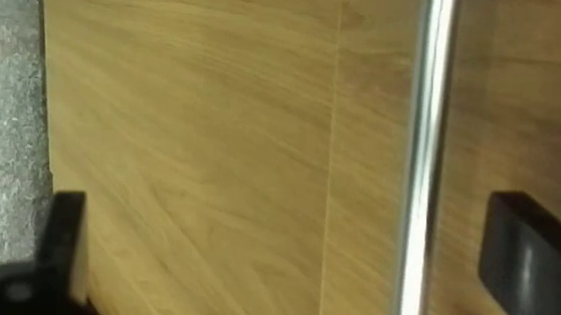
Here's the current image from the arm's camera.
**Let me know the depth of the spot at pixel column 186, row 23. Answer in centimetres. Answer in JSON.**
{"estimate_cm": 43.3}

**For this image, determine the depth of the spot at pixel column 551, row 259. Answer in centimetres. Answer in JSON.**
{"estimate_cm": 14.5}

**For this image, determine the depth of the spot at pixel column 212, row 65. Answer in centimetres. Answer in JSON.**
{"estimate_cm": 40.9}

**With the spot at pixel column 484, row 68 as zero, what's the depth of the spot at pixel column 138, row 32? Answer in centimetres. Answer in JSON.**
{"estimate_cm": 32.1}

**Report the depth value at the spot at pixel column 373, row 169. Answer in centimetres. Answer in JSON.**
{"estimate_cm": 22.5}

**Range to the spot at pixel column 549, row 245? Answer in centimetres. Answer in JSON.**
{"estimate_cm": 14.6}

